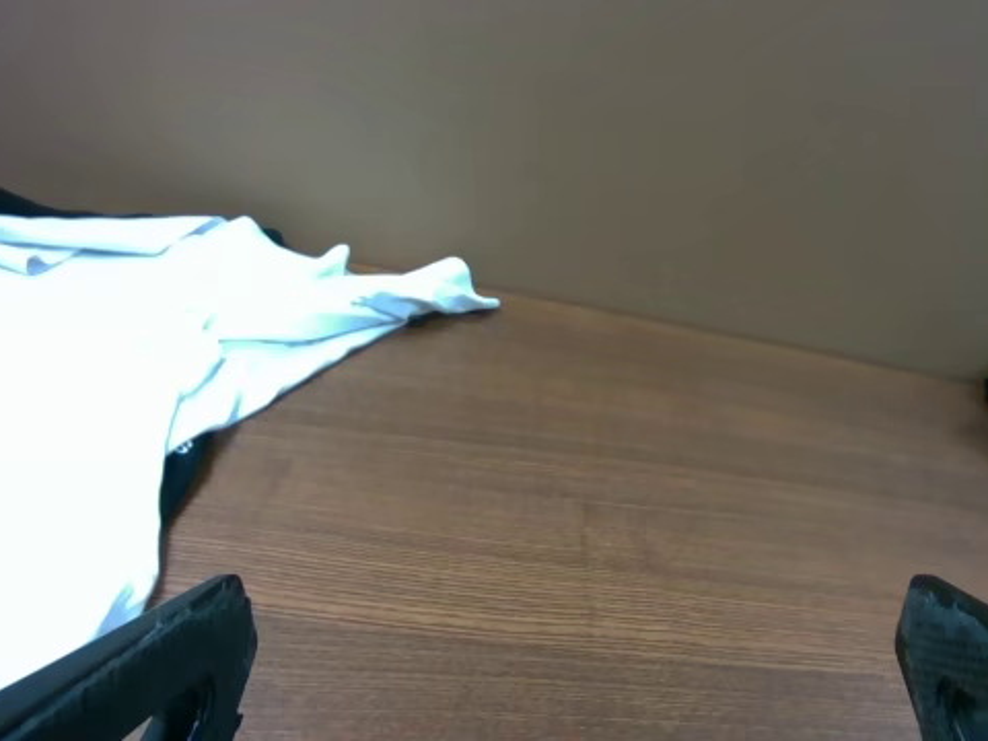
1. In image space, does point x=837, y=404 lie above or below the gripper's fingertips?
above
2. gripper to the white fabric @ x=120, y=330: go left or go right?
left
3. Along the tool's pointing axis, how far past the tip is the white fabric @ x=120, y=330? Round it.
29 centimetres
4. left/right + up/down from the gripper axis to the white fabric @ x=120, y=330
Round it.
left: 27 centimetres, then down: 8 centimetres
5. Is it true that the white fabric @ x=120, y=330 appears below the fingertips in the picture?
no
